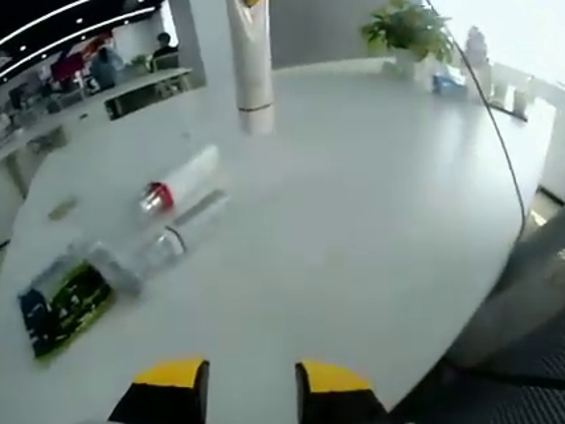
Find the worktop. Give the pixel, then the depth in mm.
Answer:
(387, 220), 292 mm

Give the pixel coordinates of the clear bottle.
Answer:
[172,244]

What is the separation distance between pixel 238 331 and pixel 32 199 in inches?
25.43

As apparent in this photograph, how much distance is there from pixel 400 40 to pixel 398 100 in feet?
1.285

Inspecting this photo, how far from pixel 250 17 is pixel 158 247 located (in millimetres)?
251

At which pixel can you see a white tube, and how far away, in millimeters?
[253, 61], 255 millimeters

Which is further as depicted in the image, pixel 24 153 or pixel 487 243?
pixel 24 153

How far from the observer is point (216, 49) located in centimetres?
233.6

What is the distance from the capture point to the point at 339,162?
40.3cm

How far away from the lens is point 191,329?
0.676ft

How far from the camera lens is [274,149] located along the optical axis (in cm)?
46.0

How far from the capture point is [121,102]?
2.509 meters

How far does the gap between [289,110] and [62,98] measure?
162.95 inches

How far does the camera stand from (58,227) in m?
0.356

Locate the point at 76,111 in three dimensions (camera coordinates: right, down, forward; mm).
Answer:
(-1696, -895, 1780)

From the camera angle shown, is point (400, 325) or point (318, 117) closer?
point (400, 325)

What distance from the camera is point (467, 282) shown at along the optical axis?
8.38 inches

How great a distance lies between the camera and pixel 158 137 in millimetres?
614

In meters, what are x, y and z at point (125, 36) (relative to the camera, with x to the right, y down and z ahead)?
(-2.823, -3.415, 3.909)

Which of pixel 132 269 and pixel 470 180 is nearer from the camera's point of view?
pixel 132 269
